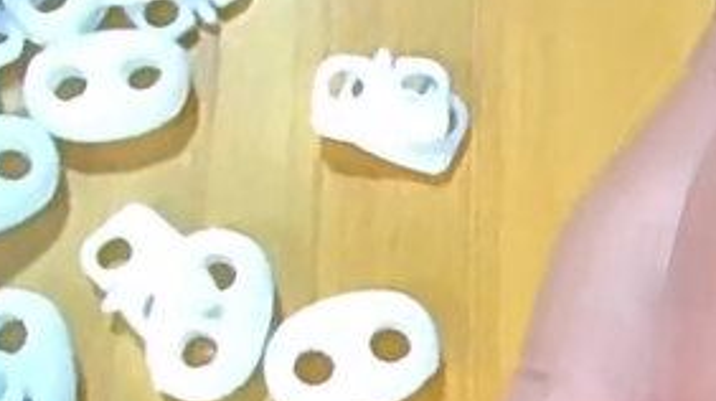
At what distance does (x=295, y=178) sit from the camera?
0.687ft

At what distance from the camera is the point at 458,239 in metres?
0.207

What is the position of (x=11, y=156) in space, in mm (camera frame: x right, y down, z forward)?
(-47, -6, 206)

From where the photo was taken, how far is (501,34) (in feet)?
0.710

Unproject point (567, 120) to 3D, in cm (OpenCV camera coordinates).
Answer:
(2.9, -1.1, 21.2)

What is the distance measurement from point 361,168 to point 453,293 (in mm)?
21

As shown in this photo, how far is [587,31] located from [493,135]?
21mm

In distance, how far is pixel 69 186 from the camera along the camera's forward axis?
8.21 inches

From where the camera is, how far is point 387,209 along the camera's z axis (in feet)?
0.683

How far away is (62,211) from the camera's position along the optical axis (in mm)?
207

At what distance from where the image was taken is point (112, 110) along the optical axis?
0.207 metres

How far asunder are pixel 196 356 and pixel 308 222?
2.4cm

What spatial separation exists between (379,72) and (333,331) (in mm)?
37

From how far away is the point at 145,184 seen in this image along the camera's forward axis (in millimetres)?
209

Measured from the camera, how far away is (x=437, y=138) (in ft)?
0.681

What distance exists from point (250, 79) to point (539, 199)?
4.4cm

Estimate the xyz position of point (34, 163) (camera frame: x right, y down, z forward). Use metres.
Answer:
(-0.044, -0.005, 0.206)

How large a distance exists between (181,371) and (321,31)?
0.053m
